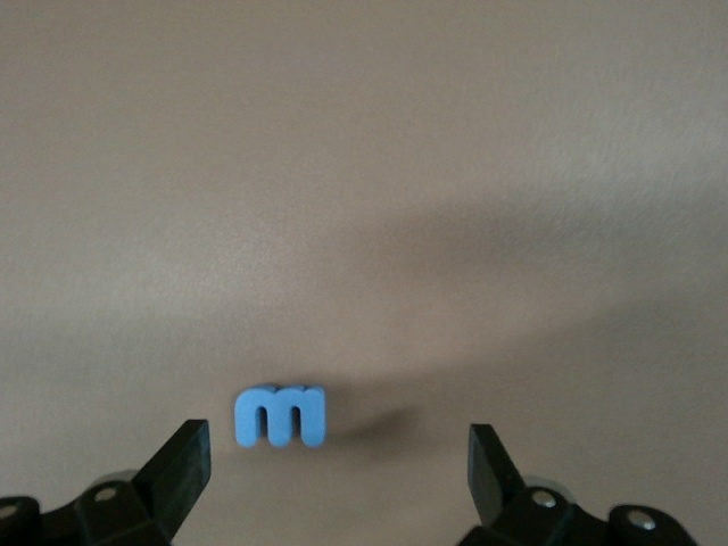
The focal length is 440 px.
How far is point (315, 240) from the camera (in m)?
0.186
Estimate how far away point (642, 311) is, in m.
0.183
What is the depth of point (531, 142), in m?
0.182
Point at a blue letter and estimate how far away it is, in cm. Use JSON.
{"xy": [279, 403], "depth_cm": 18.2}
